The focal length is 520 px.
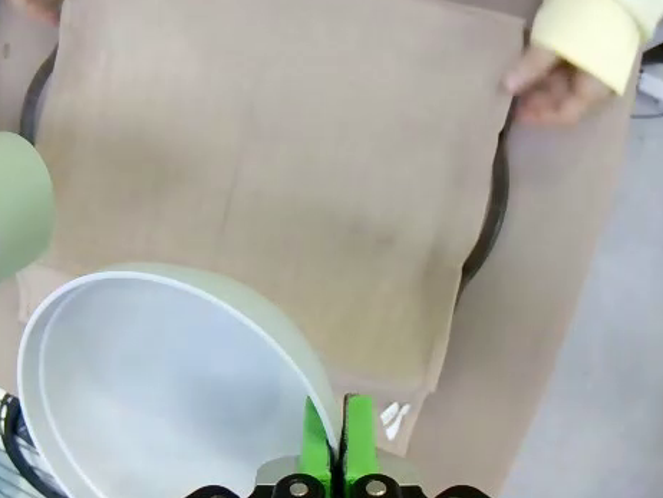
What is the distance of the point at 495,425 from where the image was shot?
0.43 metres

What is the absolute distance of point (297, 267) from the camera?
426mm

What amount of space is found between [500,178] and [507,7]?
15.2 cm

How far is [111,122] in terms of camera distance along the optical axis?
428mm

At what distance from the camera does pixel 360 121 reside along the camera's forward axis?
1.337 feet

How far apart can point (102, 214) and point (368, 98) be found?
252mm

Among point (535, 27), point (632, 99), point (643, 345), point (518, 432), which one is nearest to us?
point (535, 27)

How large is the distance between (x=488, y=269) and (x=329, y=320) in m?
0.14

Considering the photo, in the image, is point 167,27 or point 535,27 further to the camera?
point 167,27

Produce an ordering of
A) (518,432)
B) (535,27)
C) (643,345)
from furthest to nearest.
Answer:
(643,345) → (518,432) → (535,27)

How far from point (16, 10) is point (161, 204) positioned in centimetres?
27.7

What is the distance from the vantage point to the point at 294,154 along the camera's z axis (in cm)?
41.4

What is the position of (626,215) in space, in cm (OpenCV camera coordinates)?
(77.9, -10.0, 123.5)

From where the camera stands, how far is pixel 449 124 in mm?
400

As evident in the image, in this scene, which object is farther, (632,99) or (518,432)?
(518,432)

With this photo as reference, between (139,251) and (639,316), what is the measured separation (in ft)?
4.31

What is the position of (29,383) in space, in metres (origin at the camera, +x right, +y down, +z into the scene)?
(-0.102, 0.044, 0.152)

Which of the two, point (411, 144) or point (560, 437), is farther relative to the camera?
point (560, 437)

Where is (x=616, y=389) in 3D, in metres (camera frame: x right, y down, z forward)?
(0.804, 0.382, 1.284)

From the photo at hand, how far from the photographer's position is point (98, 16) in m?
0.41

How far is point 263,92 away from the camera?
0.41m

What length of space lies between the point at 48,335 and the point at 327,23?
13.31 inches

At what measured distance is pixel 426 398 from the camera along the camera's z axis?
432 millimetres
